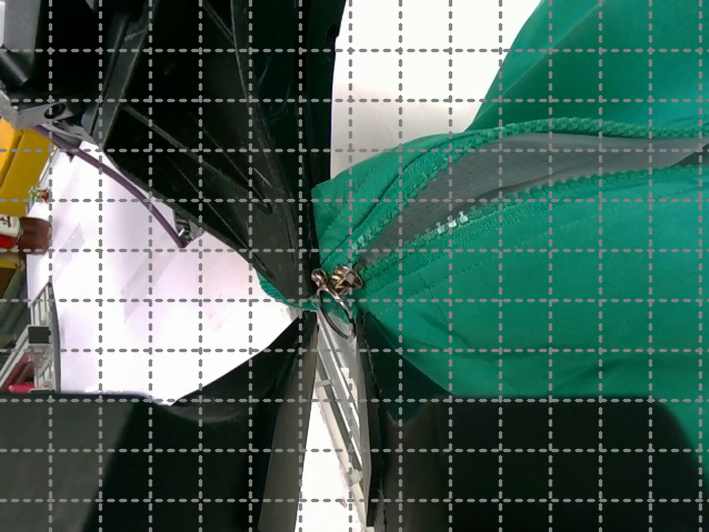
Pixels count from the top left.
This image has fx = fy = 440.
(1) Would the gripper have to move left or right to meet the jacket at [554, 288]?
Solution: right
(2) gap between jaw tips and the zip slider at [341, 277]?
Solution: approximately 19 mm
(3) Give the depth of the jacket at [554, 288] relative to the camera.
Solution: approximately 126 mm
